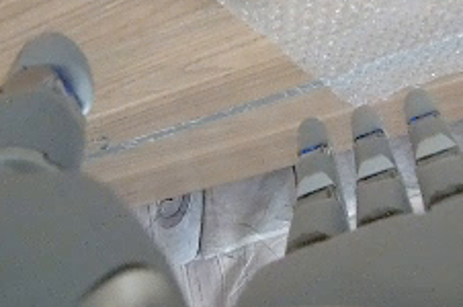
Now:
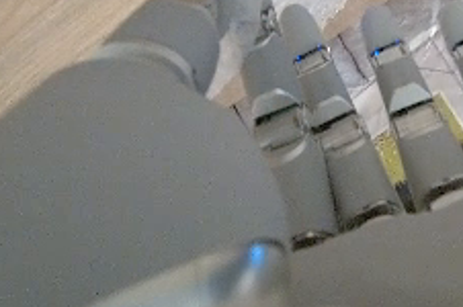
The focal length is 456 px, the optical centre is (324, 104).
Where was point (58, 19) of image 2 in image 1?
[189, 25]
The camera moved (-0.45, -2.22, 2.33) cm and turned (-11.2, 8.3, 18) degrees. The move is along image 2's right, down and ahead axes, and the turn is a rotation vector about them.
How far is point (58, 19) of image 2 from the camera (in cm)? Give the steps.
Match in image 1: (189, 25)
Lens distortion: small, but non-square pixels can throw off triangulation
Depth ≈ 22.7 cm
